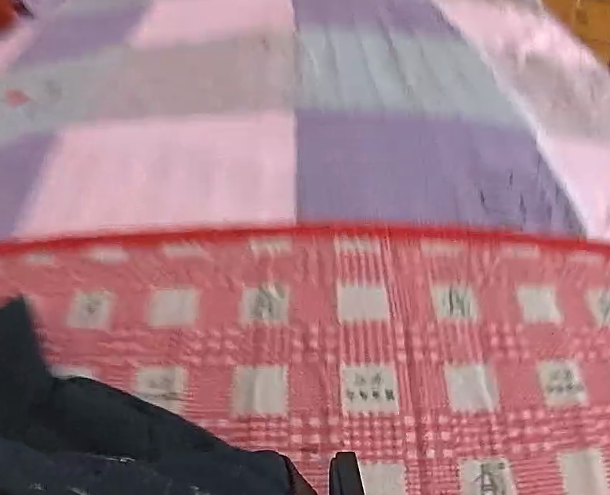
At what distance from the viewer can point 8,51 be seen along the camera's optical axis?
91.5 cm

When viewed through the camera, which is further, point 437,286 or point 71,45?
point 71,45

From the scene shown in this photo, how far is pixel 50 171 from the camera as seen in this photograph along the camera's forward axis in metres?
0.55

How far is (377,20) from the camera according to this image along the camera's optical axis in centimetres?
85.2

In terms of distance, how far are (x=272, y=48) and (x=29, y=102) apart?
0.41m

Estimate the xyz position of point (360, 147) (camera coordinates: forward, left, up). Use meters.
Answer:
(0.545, -0.062, 0.116)

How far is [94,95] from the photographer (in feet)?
2.23

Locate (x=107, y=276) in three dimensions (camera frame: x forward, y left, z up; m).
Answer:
(0.420, 0.182, -0.022)

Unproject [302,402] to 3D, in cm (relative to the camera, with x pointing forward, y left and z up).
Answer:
(32.9, 0.2, -11.0)

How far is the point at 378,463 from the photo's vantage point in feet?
0.97

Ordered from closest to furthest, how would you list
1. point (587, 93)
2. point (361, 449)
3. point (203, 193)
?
point (361, 449), point (203, 193), point (587, 93)

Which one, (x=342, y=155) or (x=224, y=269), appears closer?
(x=224, y=269)

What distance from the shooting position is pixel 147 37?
836mm

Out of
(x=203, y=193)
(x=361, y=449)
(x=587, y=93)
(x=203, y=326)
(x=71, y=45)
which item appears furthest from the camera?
(x=71, y=45)

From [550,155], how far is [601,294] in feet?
0.75

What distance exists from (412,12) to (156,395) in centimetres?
89.4

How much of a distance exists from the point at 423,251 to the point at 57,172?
442 millimetres

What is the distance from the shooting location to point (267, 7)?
2.978 feet

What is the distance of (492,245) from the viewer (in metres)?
0.44

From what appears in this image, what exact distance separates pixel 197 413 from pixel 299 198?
0.24 meters

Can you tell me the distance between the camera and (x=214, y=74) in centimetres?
69.2

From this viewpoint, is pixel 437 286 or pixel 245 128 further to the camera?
pixel 245 128

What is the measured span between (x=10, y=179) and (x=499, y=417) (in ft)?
2.02
